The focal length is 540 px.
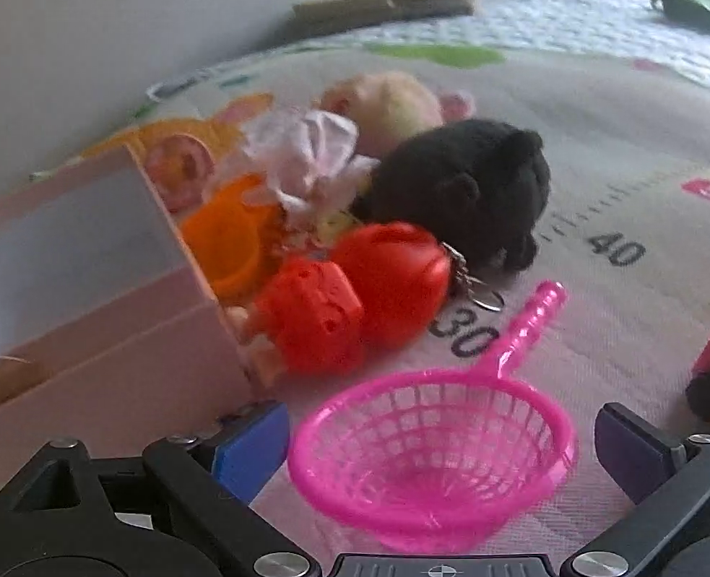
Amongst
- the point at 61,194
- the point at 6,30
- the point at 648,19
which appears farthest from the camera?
the point at 648,19

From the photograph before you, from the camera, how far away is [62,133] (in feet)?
3.280

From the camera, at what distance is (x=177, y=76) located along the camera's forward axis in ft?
3.494

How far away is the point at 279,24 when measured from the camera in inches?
44.67

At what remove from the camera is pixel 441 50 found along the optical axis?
0.561 metres

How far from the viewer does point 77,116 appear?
1002 mm

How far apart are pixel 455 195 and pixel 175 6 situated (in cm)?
105.7

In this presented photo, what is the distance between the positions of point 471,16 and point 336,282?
107.0cm

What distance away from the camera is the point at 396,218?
0.237 meters

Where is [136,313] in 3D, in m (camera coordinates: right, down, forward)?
(-0.075, 0.008, 0.176)

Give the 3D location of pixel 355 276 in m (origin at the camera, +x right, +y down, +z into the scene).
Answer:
(0.000, -0.005, 0.207)

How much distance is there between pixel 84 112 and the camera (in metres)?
1.007

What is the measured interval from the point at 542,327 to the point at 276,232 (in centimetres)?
13.5

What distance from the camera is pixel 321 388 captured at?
0.714ft

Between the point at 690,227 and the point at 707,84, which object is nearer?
the point at 690,227

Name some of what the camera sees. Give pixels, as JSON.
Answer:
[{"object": "pink net", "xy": [431, 451]}]

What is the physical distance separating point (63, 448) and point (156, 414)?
0.350ft
